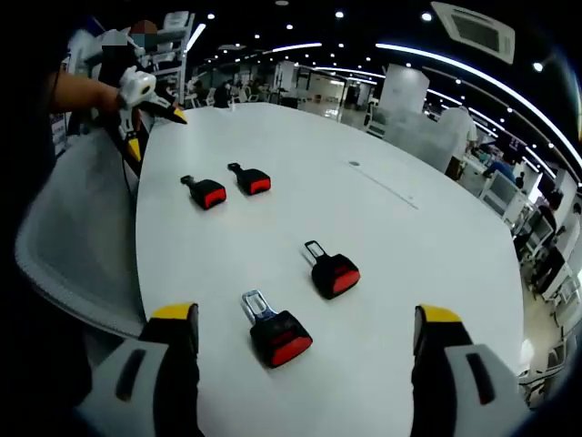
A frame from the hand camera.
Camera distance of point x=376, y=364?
about 156 mm
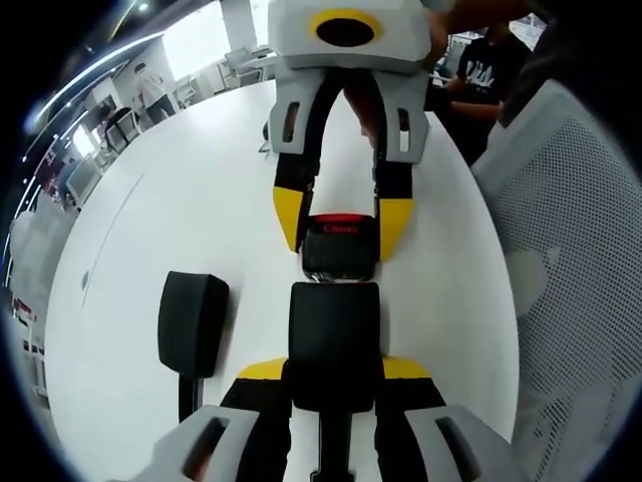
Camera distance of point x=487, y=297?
about 126 mm
